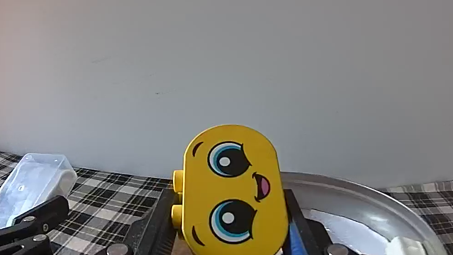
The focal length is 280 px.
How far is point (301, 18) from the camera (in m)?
0.354
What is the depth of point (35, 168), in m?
0.182
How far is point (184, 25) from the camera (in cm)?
38.2
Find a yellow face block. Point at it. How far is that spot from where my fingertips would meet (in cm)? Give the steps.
Where the fingertips would meet: at (226, 201), depth ≈ 12.9 cm
Yellow face block: at (230, 216), depth ≈ 9.5 cm
Forward = object depth − fingertip depth = 9.5 − 12.9 = -3.4 cm
Right of the fingertips ≈ 0.1 cm
Down from the fingertips ≈ -0.4 cm
Total distance = √(forward² + right² + down²) = √((-3.4)² + 0.1² + (-0.4)²) = 3.4 cm
